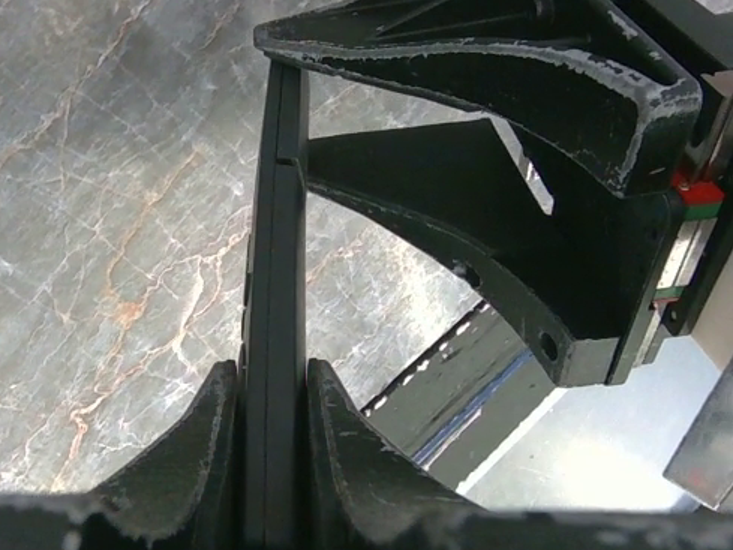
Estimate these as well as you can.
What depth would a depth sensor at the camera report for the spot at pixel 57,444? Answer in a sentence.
From the viewpoint of this photo, the spot at pixel 57,444 is 23.9 cm away.
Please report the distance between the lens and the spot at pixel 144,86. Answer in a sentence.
The spot at pixel 144,86 sits 21.8 cm from the camera.
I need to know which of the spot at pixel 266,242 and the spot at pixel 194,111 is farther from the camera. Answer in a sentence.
Between the spot at pixel 194,111 and the spot at pixel 266,242, the one that lies farther from the camera is the spot at pixel 194,111.
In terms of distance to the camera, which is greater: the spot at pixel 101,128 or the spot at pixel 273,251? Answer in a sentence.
Comparing the spot at pixel 273,251 and the spot at pixel 101,128, the more distant object is the spot at pixel 101,128.
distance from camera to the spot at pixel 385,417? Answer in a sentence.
The spot at pixel 385,417 appears at a camera distance of 36.5 cm.
